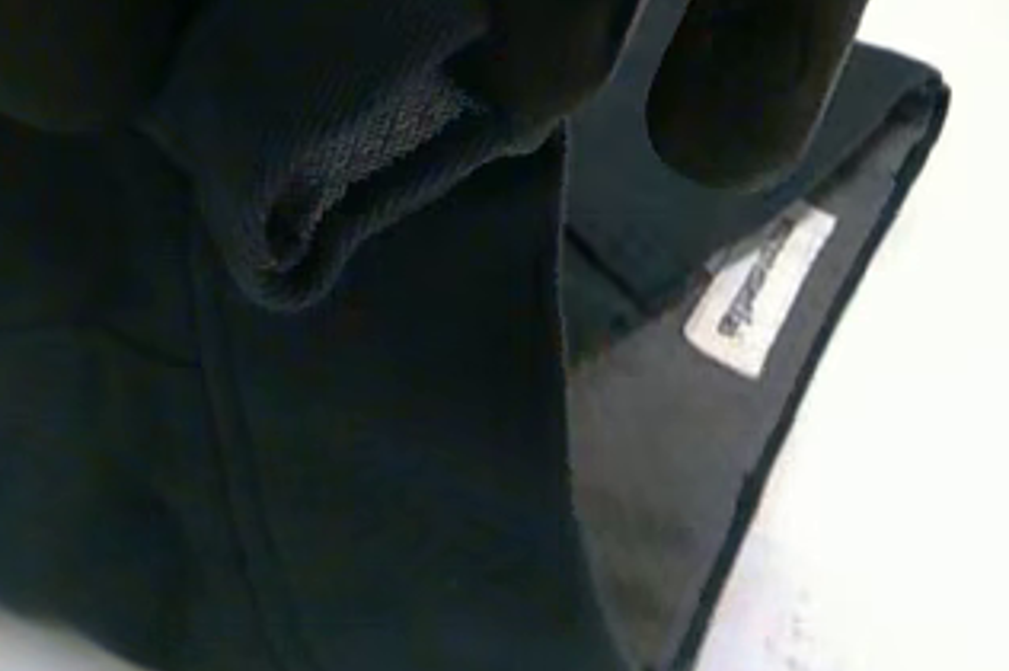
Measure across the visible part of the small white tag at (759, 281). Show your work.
Actual size ~ 1.6 cm
Endpoints: (725, 264), (793, 299)
Size in pixels = sqrt((793 - 725)**2 + (299 - 264)**2) = 76 px
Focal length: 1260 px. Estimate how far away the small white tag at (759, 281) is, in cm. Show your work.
Depth = focal length * actual size / size in pixels = 1260 * 1.6 / 76 = 26.5 cm
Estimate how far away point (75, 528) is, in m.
0.158
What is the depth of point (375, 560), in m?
0.150
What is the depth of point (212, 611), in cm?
15.9
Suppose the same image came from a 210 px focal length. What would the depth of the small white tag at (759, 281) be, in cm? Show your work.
Depth = focal length * actual size / size in pixels = 210 * 1.6 / 76 = 4.4 cm
